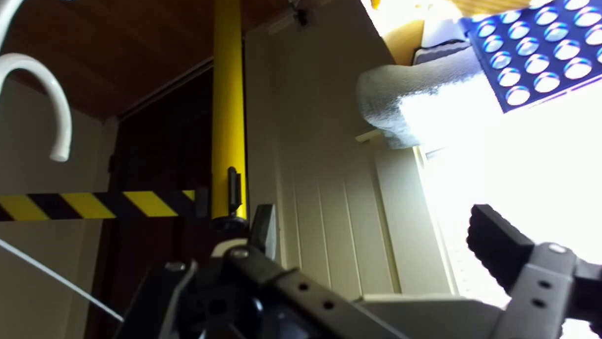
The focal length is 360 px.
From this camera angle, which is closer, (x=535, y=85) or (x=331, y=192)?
(x=535, y=85)

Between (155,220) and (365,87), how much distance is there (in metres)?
1.146

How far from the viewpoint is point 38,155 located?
5.614ft

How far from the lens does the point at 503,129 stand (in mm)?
870

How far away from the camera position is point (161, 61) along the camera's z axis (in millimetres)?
1733

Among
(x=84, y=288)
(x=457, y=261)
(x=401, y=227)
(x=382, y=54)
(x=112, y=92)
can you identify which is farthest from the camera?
(x=112, y=92)

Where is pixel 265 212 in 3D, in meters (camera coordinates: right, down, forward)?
(-0.014, 0.018, 0.146)

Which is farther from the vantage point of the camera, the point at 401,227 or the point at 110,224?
the point at 110,224

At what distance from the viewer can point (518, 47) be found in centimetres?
49.7

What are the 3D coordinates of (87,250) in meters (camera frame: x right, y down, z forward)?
(-0.992, 0.376, 1.691)

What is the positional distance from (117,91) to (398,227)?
5.374 ft

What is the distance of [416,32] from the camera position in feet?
2.171

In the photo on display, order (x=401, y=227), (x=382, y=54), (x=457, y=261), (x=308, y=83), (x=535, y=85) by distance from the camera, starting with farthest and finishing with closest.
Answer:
(x=308, y=83)
(x=382, y=54)
(x=401, y=227)
(x=457, y=261)
(x=535, y=85)

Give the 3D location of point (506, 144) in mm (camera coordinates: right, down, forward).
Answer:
(489, -60, 852)

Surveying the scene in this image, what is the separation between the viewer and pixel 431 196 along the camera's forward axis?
0.911 metres

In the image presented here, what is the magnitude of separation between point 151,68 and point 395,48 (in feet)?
4.676

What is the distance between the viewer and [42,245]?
158.1 centimetres

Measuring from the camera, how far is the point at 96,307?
1520 mm

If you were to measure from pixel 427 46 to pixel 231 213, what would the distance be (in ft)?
1.589

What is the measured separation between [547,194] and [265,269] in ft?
2.810

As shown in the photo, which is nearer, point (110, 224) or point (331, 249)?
point (331, 249)

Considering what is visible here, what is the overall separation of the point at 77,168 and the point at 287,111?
122.4cm

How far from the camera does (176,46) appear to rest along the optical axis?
165.6 cm
